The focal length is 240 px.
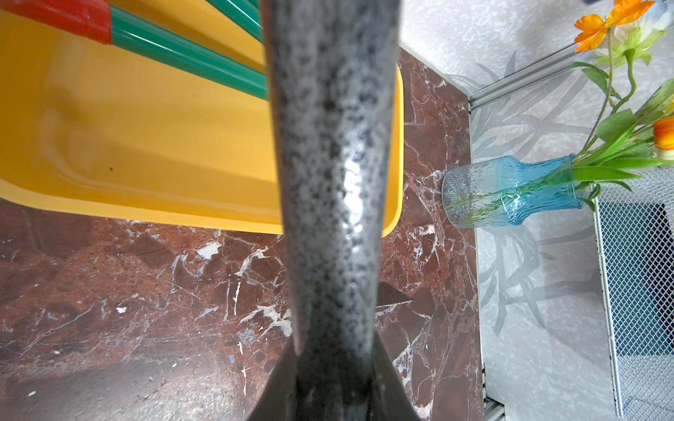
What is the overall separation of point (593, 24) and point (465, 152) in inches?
10.77

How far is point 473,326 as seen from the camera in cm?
52.3

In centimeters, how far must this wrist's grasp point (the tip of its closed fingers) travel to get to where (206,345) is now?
20.2

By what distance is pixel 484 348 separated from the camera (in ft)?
1.986

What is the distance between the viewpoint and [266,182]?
277 millimetres

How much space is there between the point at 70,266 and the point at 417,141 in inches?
19.48

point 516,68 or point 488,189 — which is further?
point 516,68

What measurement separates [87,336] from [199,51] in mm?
230

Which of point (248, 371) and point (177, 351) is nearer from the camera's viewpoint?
point (177, 351)

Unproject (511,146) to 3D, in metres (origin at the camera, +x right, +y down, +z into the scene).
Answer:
(0.447, -0.151, 0.601)

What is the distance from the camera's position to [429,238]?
0.459 m

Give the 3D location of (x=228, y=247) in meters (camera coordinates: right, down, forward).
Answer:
(-0.115, 0.038, 0.253)

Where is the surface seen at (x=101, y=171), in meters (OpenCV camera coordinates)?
(-0.194, -0.030, 0.196)

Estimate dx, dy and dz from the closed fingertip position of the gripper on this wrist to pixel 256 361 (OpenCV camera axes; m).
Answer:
(-0.086, 0.105, 0.163)

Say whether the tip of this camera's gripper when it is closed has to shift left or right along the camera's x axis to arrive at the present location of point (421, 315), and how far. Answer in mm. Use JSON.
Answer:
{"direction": "right", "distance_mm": 154}

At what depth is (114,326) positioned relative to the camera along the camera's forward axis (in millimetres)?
197

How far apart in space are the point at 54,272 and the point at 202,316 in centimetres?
11.3

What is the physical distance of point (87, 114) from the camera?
7.63 inches

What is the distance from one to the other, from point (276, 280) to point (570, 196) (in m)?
0.444

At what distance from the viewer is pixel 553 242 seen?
515mm

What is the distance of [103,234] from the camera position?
198 mm

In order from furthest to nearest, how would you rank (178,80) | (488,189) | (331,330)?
1. (488,189)
2. (178,80)
3. (331,330)

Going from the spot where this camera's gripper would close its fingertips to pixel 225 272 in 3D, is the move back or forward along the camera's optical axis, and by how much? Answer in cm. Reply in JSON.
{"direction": "forward", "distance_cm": 15.4}

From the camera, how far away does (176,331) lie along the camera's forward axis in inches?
8.67

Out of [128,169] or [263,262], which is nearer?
[128,169]

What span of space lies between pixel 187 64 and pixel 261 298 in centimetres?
22.0

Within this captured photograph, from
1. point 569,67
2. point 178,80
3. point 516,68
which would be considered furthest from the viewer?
point 516,68
